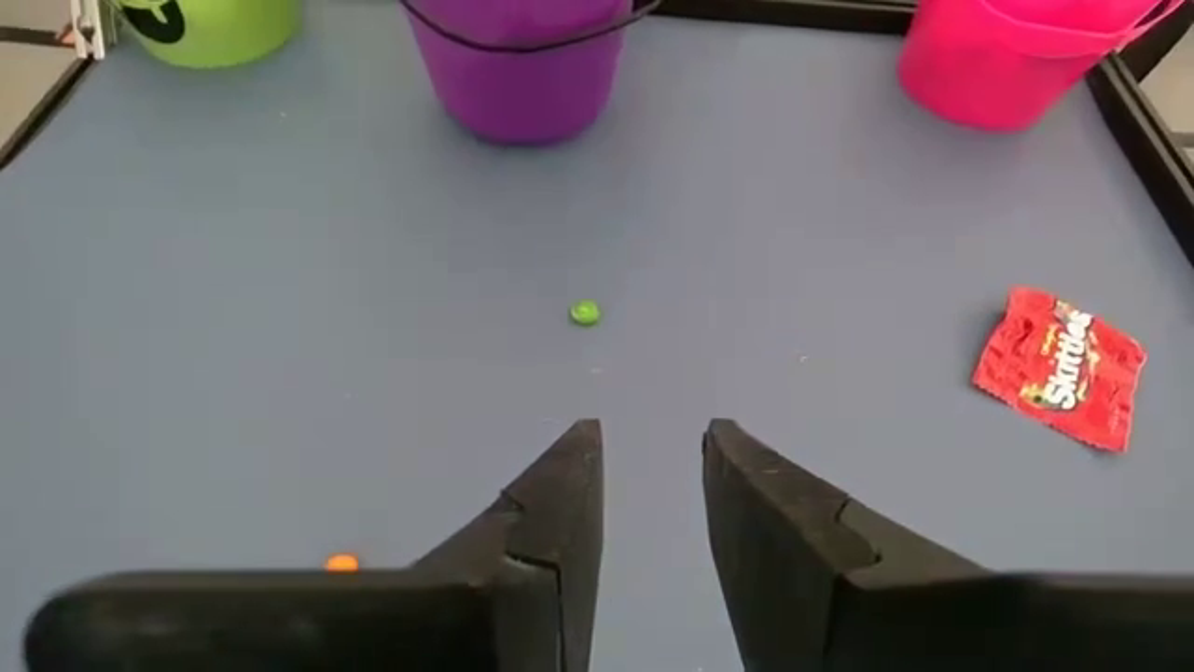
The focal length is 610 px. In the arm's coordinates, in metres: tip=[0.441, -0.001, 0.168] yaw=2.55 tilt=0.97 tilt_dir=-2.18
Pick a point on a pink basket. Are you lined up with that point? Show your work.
Pink basket: pixel (993, 66)
Going straight down, the gripper lands at: (616, 621)
Error right in the image ≈ 0.246 m
Error up in the image ≈ 0.321 m
Image right, in the arm's axes = (cos(yaw), sin(yaw)) = (cos(2.55), sin(2.55)) = (-0.830, 0.558)
Image up, in the arm's axes = (-sin(yaw), cos(yaw)) = (-0.558, -0.830)
Move = error right * image right + error up * image up = 0.246 * (-0.830, 0.558) + 0.321 * (-0.558, -0.830) = (-0.383, -0.129) m
New position = tip + move = (0.441, -0.001) + (-0.383, -0.129) = (0.058, -0.130) m
Distance to move = sqrt((-0.383)^2 + (-0.129)^2) = 0.404 m
Lined up (within 0.02 m)? 0.404 >= 0.02, so no
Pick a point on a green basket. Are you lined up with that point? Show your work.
Green basket: pixel (200, 34)
Going straight down, the gripper lands at: (616, 621)
Error right in the image ≈ -0.269 m
Error up in the image ≈ 0.336 m
Image right, in the arm's axes = (cos(yaw), sin(yaw)) = (cos(2.55), sin(2.55)) = (-0.830, 0.558)
Image up, in the arm's axes = (-sin(yaw), cos(yaw)) = (-0.558, -0.830)
Move = error right * image right + error up * image up = -0.269 * (-0.830, 0.558) + 0.336 * (-0.558, -0.830) = (0.036, -0.429) m
New position = tip + move = (0.441, -0.001) + (0.036, -0.429) = (0.477, -0.430) m
Distance to move = sqrt(0.036^2 + (-0.429)^2) = 0.431 m
Lined up (within 0.02 m)? 0.431 >= 0.02, so no
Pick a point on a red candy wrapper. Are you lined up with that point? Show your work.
Red candy wrapper: pixel (1064, 363)
Going straight down, the gripper lands at: (616, 621)
Error right in the image ≈ 0.238 m
Error up in the image ≈ 0.125 m
Image right, in the arm's axes = (cos(yaw), sin(yaw)) = (cos(2.55), sin(2.55)) = (-0.830, 0.558)
Image up, in the arm's axes = (-sin(yaw), cos(yaw)) = (-0.558, -0.830)
Move = error right * image right + error up * image up = 0.238 * (-0.830, 0.558) + 0.125 * (-0.558, -0.830) = (-0.267, 0.029) m
New position = tip + move = (0.441, -0.001) + (-0.267, 0.029) = (0.174, 0.028) m
Distance to move = sqrt((-0.267)^2 + 0.029^2) = 0.269 m
Lined up (within 0.02 m)? 0.269 >= 0.02, so no
